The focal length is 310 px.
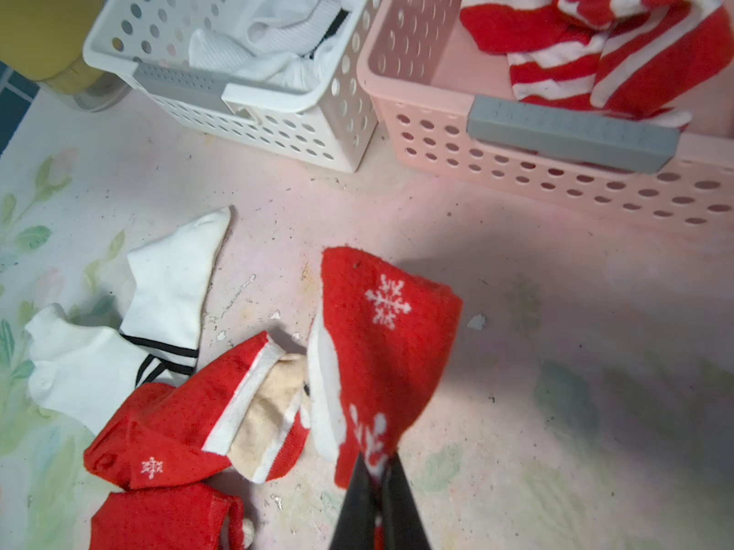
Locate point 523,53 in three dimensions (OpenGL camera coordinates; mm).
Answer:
(113, 149, -227)

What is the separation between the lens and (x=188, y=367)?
0.241 meters

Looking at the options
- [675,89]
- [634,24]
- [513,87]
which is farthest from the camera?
[513,87]

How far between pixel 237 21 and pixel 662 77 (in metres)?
0.340

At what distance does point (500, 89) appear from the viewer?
0.232m

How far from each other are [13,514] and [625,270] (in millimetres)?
493

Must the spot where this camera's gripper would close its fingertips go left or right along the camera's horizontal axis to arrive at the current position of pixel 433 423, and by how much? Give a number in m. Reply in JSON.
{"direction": "right", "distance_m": 0.041}

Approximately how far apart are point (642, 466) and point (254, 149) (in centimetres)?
34.5

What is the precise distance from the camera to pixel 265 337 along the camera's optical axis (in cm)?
21.6

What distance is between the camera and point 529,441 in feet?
0.583

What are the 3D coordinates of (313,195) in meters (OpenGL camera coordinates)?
(-0.044, 0.061, -0.256)

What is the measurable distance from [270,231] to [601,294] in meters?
0.237

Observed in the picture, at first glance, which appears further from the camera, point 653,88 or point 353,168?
point 353,168

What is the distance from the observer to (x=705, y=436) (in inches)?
6.26

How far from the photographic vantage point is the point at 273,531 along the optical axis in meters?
0.201

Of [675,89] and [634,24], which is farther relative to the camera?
[634,24]

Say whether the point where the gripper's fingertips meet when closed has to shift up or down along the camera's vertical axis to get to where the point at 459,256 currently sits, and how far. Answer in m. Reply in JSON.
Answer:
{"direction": "up", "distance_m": 0.065}

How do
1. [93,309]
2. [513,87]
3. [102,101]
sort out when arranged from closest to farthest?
[513,87] < [93,309] < [102,101]

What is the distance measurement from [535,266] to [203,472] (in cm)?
25.6

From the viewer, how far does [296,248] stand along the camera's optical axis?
0.247 metres

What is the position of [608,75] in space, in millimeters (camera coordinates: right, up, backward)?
(148, 114, -191)

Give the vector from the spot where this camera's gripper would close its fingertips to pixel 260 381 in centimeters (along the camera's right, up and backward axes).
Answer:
(-7.4, -1.4, -11.5)

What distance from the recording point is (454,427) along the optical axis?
18.9cm

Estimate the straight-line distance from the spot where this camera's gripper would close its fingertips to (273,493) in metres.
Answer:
0.156

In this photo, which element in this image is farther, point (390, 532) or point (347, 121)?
point (347, 121)

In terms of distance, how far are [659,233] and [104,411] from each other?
0.418 metres

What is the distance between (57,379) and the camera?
10.27 inches
